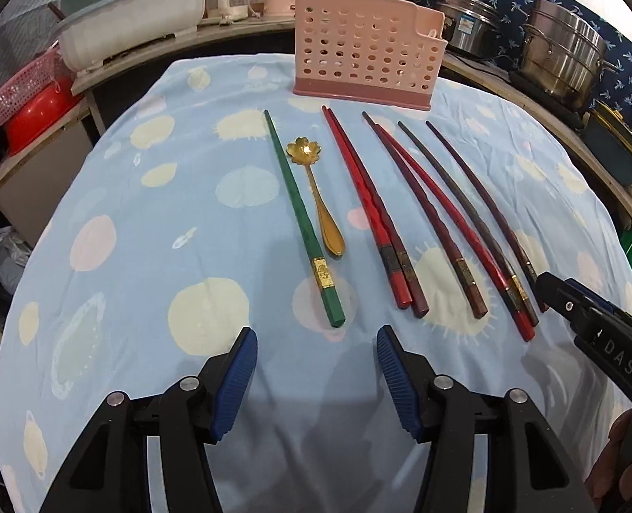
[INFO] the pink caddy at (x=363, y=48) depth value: 23.9 cm
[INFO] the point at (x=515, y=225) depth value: 18.7 cm
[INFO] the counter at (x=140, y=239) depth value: 15.4 cm
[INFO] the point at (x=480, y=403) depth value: 6.6 cm
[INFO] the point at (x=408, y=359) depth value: 9.1 cm
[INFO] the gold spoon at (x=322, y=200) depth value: 18.4 cm
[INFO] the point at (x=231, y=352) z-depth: 9.8 cm
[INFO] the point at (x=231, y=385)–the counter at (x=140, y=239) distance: 12.8 cm
